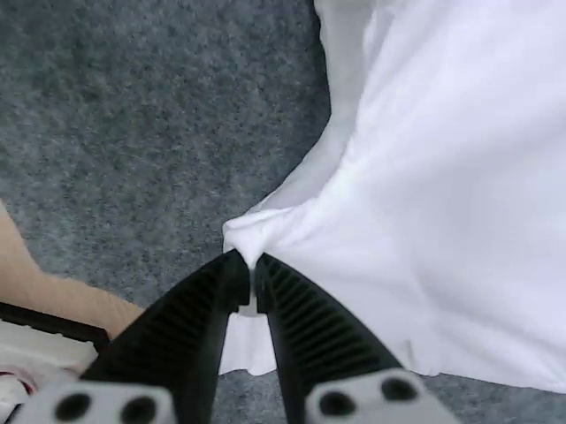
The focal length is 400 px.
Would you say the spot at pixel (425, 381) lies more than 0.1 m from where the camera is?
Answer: yes
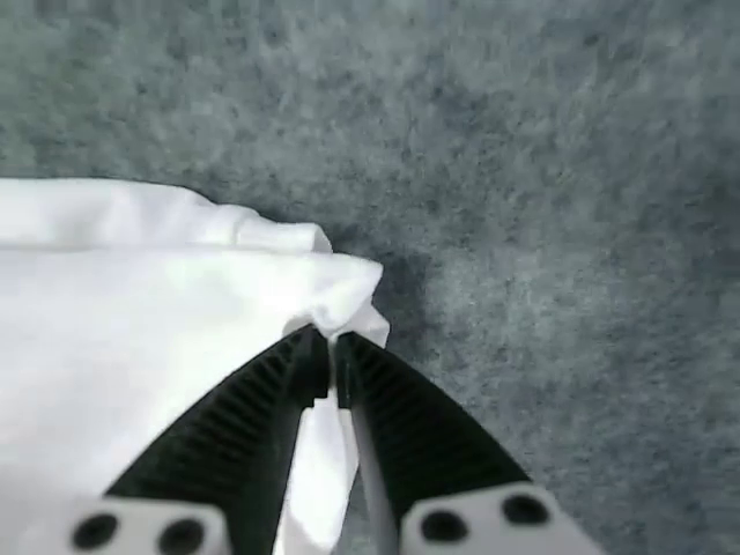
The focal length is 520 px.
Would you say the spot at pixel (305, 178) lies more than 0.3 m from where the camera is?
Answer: no
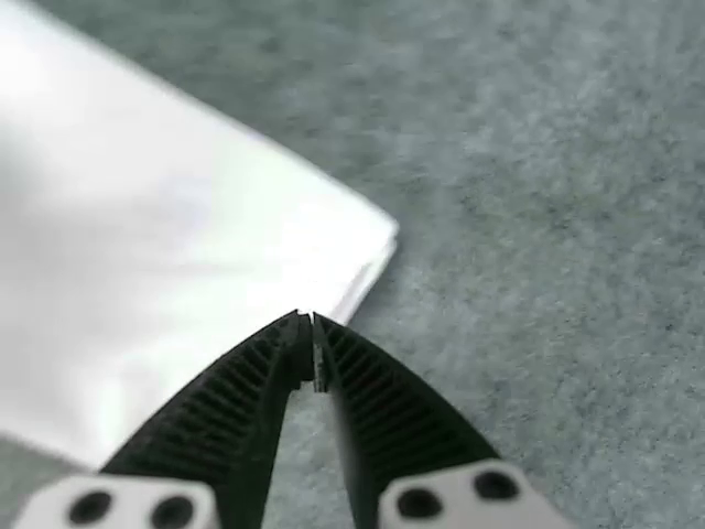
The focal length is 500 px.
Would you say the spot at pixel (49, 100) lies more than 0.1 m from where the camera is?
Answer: yes
